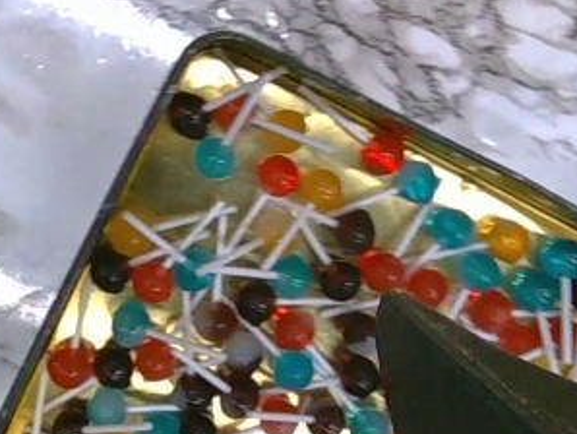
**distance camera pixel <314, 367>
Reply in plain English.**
The depth is 26.3cm.

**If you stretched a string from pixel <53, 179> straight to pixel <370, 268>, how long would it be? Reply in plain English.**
roughly 11.1cm

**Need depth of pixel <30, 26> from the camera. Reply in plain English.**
Depth: 24.3cm.

